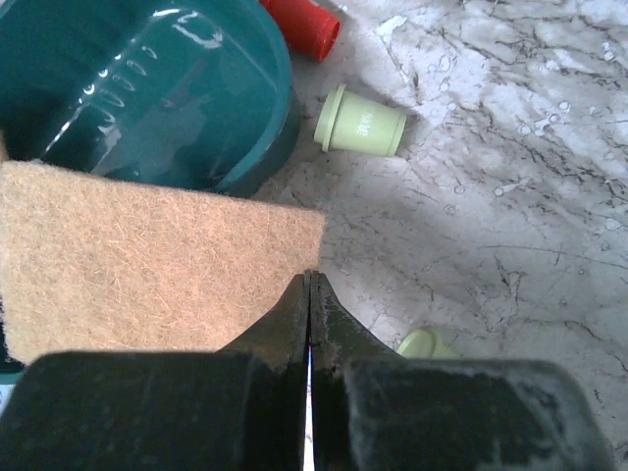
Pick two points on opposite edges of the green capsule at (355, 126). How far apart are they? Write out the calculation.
Real size ≈ 4.4 cm
Endpoints: (319, 113), (399, 143)
Size in the image = √((399 − 319)² + (143 − 113)²) = 85 px
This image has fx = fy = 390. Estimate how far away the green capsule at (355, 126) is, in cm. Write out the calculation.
Depth = focal length × real size / size in the image = 390 × 4.4 / 85 = 20.2 cm
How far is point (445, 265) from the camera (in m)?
0.213
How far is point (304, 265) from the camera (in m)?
0.147
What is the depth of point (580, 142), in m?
0.199
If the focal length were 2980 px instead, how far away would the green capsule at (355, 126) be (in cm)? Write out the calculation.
Depth = focal length × real size / size in the image = 2980 × 4.4 / 85 = 154.3 cm
